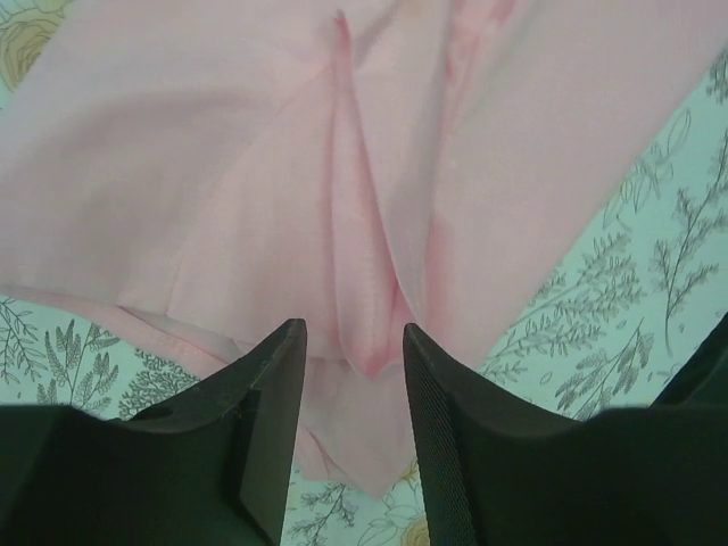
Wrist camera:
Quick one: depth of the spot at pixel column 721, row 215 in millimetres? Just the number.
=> 218
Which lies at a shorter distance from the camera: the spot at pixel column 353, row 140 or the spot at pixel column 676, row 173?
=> spot at pixel column 353, row 140
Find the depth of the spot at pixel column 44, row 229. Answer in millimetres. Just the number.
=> 182
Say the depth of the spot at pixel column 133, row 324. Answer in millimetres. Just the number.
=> 207
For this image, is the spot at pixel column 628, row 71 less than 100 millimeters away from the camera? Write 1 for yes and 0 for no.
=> 0
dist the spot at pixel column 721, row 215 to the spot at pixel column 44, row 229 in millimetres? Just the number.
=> 312
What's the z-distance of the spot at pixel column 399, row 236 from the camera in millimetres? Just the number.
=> 182
